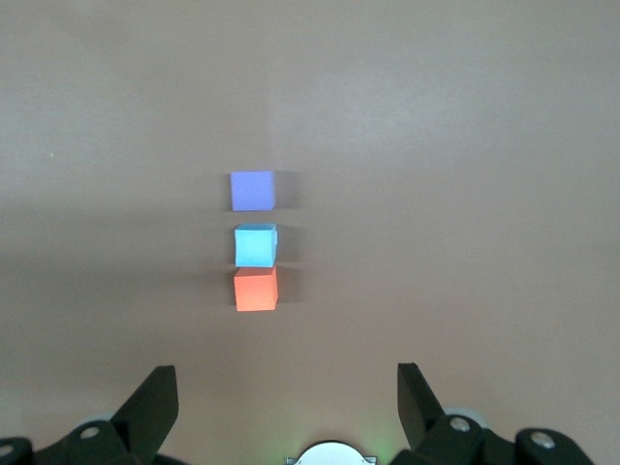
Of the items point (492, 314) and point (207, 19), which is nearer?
point (207, 19)

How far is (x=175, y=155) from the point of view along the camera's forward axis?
24.58 inches

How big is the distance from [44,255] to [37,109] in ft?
0.819

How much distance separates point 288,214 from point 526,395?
574 millimetres

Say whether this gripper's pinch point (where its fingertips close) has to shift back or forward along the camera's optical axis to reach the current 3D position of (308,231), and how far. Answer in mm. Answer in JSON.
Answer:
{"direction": "forward", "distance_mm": 487}

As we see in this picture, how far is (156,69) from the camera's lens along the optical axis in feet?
1.952

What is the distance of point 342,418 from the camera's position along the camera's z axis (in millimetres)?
731

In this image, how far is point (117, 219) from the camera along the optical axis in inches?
25.55

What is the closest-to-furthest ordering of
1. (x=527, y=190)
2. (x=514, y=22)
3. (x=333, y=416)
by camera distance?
(x=514, y=22) < (x=527, y=190) < (x=333, y=416)

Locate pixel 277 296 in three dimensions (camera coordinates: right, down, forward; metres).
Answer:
(-0.063, 0.113, 0.676)

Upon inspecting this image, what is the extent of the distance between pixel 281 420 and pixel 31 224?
585 mm

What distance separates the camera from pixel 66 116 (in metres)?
0.612

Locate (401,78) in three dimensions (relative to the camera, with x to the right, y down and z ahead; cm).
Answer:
(14.2, -24.7, 59.3)

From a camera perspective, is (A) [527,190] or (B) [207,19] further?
(A) [527,190]

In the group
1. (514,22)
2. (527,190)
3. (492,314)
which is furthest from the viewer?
(492,314)

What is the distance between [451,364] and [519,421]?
0.190 m

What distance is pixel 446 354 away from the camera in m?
0.697

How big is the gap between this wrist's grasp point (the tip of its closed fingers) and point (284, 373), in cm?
58.6

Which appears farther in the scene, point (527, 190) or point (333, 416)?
point (333, 416)

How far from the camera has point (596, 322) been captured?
0.679 meters

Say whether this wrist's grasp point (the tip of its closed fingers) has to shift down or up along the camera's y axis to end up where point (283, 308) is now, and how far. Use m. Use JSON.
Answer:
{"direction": "down", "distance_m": 0.076}

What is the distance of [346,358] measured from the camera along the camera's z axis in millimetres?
702

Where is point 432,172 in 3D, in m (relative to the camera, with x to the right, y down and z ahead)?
(0.200, -0.102, 0.625)

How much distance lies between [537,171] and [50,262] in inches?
33.89

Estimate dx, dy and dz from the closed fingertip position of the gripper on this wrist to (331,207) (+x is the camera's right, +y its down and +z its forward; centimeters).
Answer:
(4.4, -10.4, 47.7)

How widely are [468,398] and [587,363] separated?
0.753 feet

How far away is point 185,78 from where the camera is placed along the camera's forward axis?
598 millimetres
